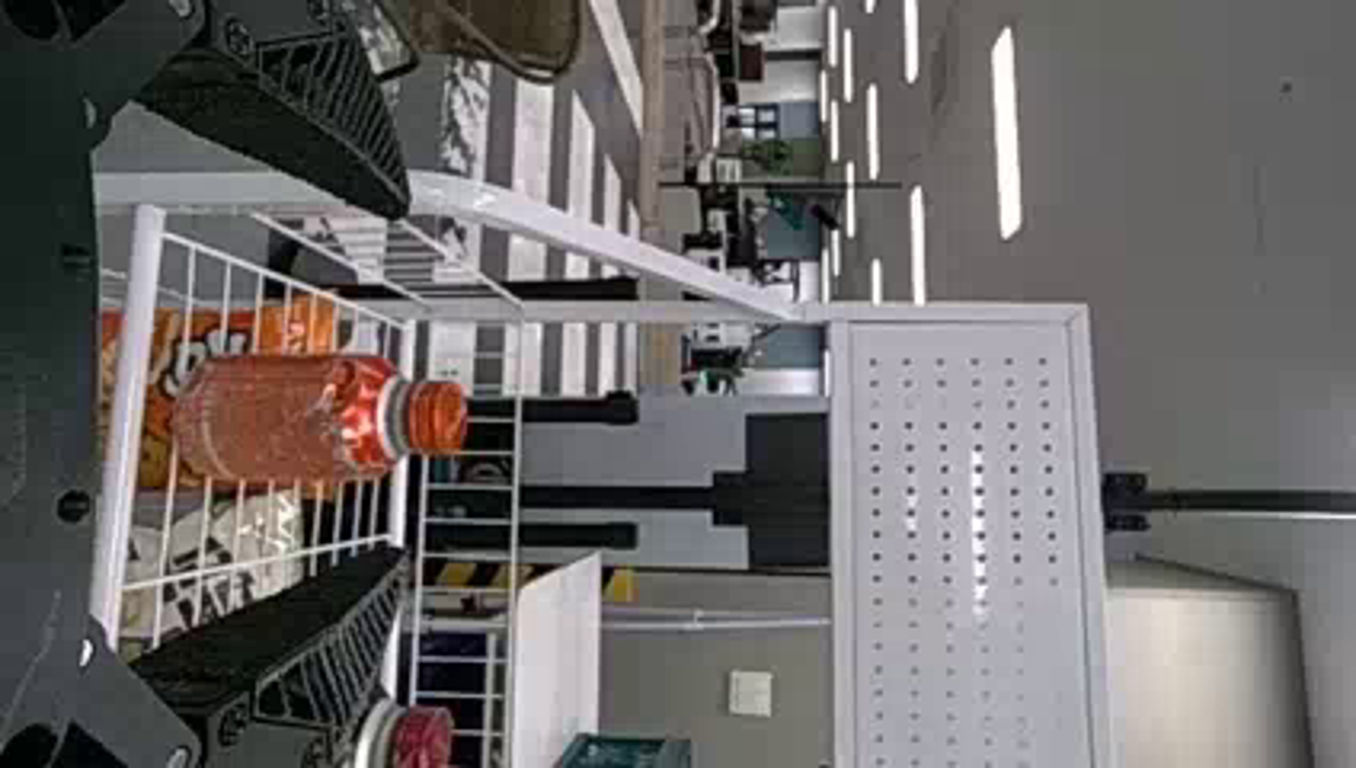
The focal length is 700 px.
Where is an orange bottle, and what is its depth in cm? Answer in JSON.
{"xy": [311, 417], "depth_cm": 32.8}
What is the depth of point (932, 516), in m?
0.512
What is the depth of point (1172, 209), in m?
2.570
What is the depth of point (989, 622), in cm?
49.9
